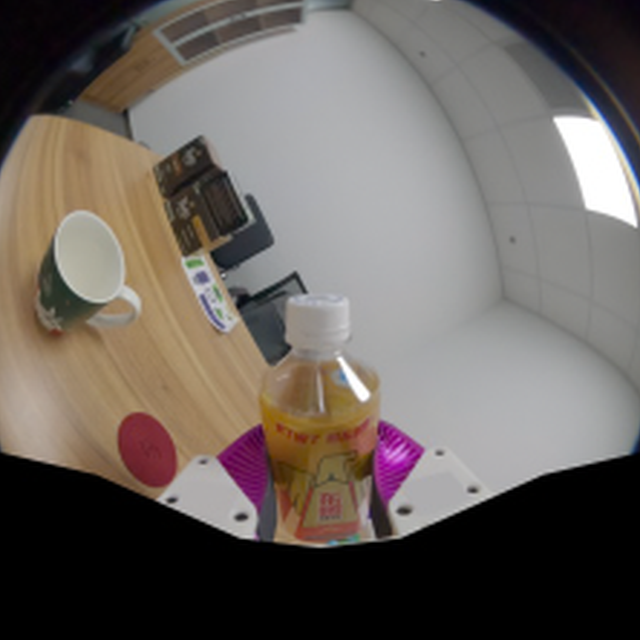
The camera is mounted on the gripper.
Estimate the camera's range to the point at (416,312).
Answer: Maybe 1.858 m.
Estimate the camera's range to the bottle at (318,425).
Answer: Maybe 0.085 m.
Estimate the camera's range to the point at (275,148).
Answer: Maybe 1.367 m.
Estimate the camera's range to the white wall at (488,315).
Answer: Maybe 1.864 m.
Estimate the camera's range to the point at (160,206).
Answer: Maybe 0.434 m.
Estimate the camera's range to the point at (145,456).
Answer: Maybe 0.189 m.
